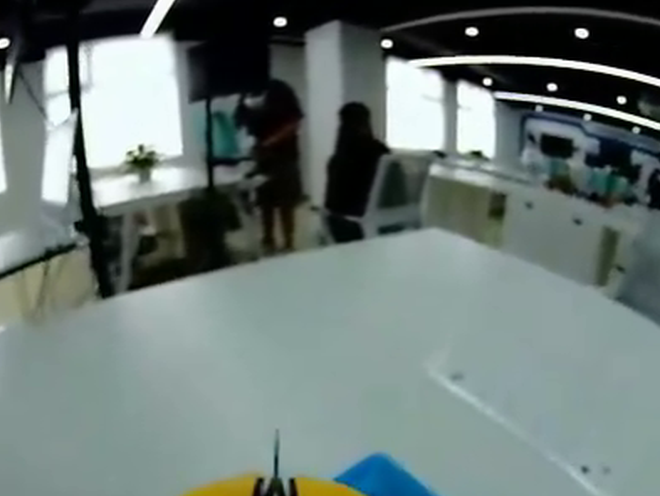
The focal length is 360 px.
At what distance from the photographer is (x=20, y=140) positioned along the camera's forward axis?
2.700 metres

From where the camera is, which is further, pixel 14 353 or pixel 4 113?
pixel 4 113

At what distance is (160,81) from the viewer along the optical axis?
11.495ft

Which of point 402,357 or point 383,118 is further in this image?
point 383,118

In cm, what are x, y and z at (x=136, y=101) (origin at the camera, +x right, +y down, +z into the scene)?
(-209.8, -176.5, 340.4)

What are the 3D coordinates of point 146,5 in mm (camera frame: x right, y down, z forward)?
(-1871, -2875, 2975)

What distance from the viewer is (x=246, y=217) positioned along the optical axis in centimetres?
237.9

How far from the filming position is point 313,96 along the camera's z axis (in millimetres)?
3842

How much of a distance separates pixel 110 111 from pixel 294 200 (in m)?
2.530

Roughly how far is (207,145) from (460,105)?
516.5 centimetres

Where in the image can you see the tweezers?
[276, 458]

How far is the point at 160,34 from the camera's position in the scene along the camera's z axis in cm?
329.3

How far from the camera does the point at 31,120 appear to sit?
2720mm

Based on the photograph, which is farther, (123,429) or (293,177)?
(293,177)

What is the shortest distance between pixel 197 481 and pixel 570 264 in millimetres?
2542

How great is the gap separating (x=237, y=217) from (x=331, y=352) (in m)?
1.976

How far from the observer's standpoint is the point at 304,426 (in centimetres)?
32.4

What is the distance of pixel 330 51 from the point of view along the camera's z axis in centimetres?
344.0
